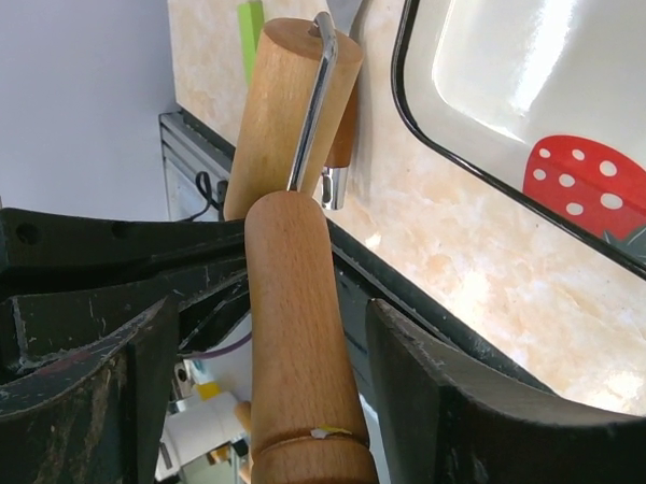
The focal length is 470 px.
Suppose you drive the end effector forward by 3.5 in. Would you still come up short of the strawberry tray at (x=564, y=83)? yes
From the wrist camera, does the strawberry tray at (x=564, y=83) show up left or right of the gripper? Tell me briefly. To bring the tool in line with the strawberry tray at (x=564, y=83), nudge it right.
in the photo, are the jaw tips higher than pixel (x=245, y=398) Yes.
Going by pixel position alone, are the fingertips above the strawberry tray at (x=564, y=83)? No.
